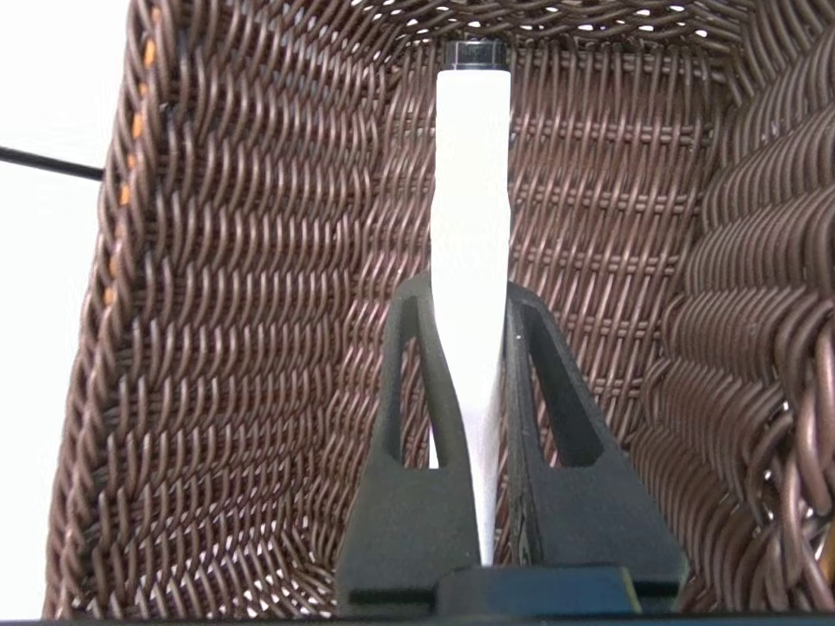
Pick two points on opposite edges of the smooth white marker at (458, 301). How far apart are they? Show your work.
Actual size ~ 1.5 cm
Opposite edges: (434, 300), (504, 303)
Size in the image = sqrt((504 - 434)**2 + (303 - 300)**2) = 70 px
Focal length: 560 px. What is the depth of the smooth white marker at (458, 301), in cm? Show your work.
Distance = focal length * actual size / size in the image = 560 * 1.5 / 70 = 12.0 cm
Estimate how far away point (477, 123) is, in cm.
11.0
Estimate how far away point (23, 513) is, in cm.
18.3
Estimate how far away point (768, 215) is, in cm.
13.1
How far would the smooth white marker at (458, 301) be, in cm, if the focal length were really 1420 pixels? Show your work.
Distance = focal length * actual size / size in the image = 1420 * 1.5 / 70 = 30.4 cm
